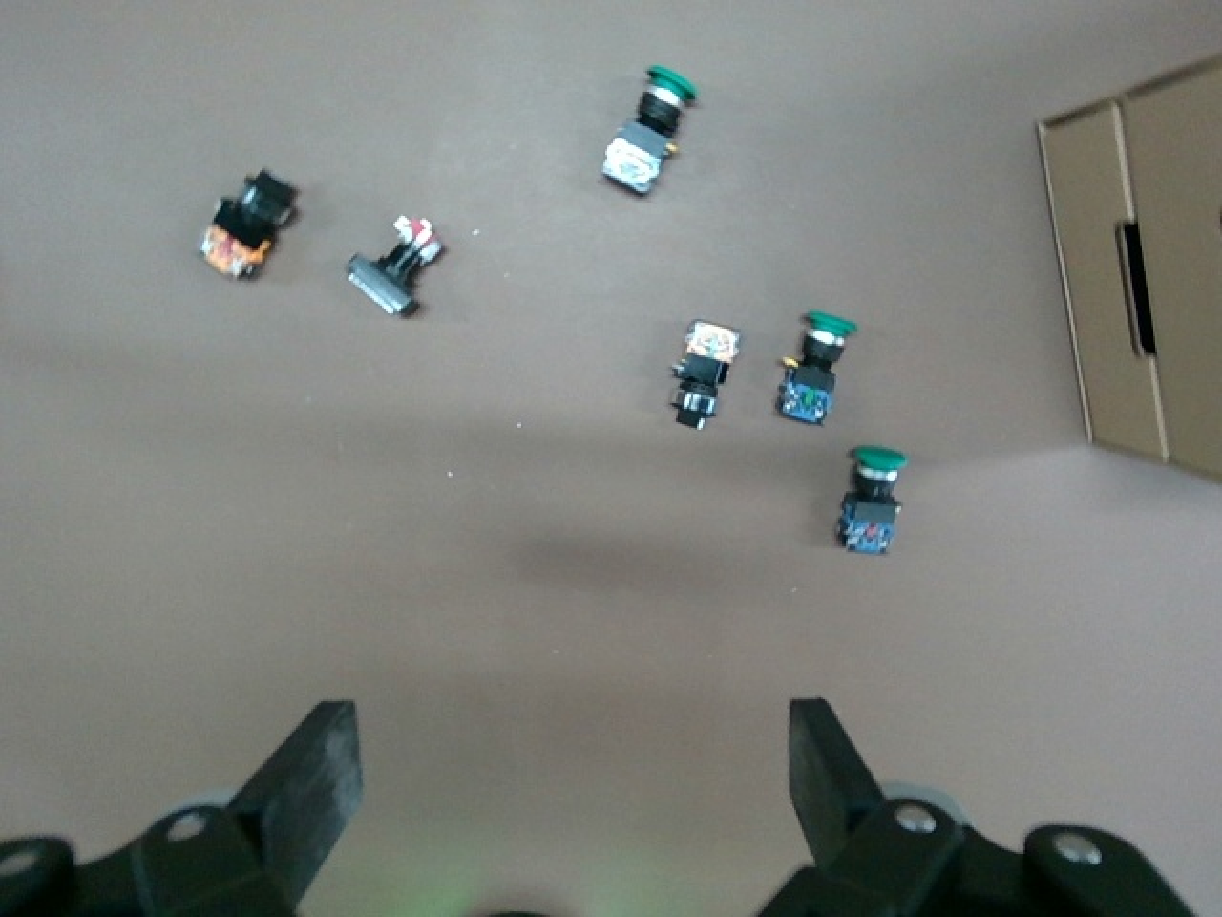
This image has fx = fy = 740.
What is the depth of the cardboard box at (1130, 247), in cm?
48.4
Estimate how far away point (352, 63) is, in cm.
51.6
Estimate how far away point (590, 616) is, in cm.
60.5
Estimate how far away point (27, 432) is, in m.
0.57
